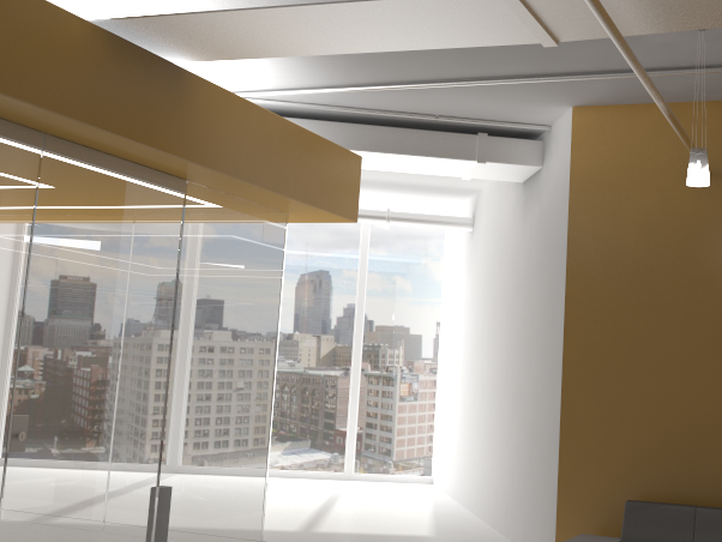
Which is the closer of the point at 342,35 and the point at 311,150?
the point at 342,35

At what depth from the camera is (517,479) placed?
38.6 ft

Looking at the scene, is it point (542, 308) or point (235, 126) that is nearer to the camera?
point (235, 126)

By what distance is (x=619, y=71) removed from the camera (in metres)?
9.15

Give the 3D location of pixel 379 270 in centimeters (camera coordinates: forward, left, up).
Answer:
(1829, -32, 1)

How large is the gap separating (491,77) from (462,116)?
1552 millimetres

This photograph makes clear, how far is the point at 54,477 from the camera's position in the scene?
7871mm

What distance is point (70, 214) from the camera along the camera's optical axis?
312 inches

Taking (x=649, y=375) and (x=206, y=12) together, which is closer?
(x=206, y=12)

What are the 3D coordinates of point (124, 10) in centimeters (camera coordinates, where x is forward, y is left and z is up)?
(737, 162, 179)

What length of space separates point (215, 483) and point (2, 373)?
2817 millimetres

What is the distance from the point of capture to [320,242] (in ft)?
59.9

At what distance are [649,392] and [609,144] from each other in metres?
2.43

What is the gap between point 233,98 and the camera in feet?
29.2

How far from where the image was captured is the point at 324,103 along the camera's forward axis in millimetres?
11076

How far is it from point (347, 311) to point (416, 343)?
4.29ft

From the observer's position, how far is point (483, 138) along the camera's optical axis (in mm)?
11512

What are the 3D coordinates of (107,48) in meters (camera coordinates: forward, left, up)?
(7.47, 1.75, 1.54)

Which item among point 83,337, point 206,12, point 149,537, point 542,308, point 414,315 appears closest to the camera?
point 206,12

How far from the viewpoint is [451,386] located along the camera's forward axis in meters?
16.8

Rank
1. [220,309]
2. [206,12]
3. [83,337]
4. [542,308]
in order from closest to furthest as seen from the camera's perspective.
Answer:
1. [206,12]
2. [83,337]
3. [220,309]
4. [542,308]

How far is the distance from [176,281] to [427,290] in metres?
9.58

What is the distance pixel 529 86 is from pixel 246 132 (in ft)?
8.94
